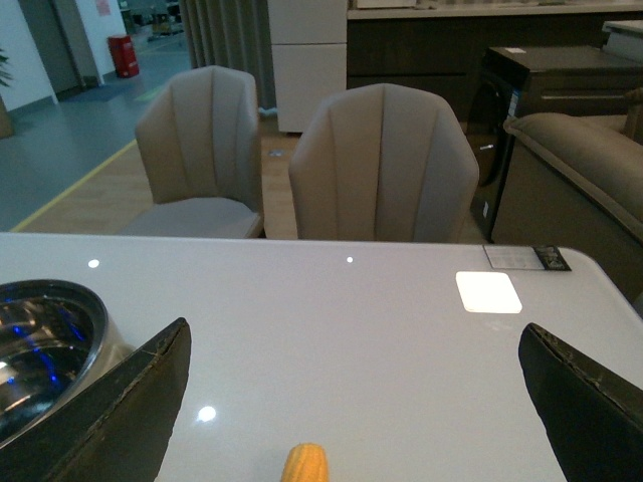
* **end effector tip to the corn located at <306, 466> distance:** 0.325 m
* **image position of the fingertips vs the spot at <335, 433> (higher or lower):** higher
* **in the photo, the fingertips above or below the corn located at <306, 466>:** above
